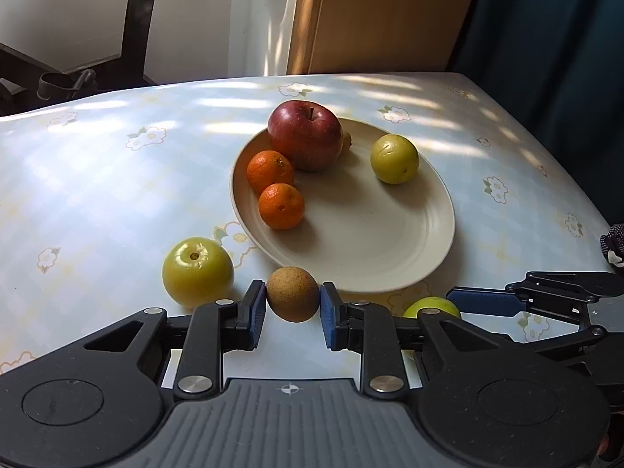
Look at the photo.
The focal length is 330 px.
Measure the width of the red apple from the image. 65 mm
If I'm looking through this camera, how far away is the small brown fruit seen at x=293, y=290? 136 mm
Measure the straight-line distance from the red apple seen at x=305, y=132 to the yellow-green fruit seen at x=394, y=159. 87 mm
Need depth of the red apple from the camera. 259 mm
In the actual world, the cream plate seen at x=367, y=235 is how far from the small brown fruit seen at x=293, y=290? 145 mm
